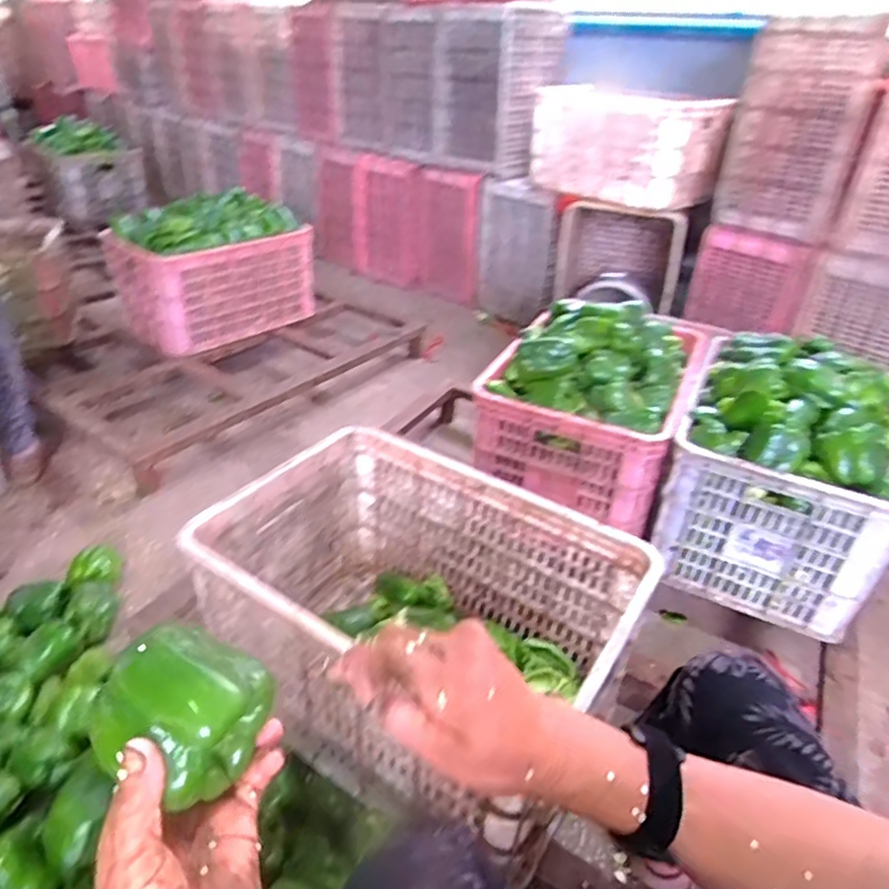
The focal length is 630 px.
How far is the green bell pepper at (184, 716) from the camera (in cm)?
35.6
